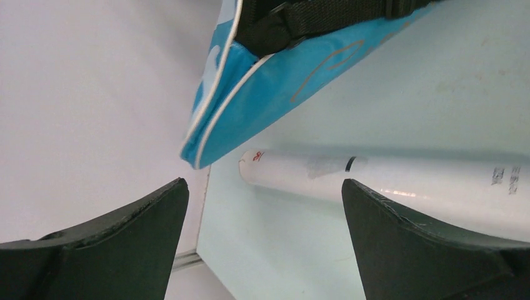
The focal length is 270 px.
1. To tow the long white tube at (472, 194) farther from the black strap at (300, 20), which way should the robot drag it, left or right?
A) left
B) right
B
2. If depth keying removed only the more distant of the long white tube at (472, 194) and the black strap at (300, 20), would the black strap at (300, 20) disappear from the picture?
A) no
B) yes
A
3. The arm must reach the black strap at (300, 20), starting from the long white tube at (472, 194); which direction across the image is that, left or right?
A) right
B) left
B
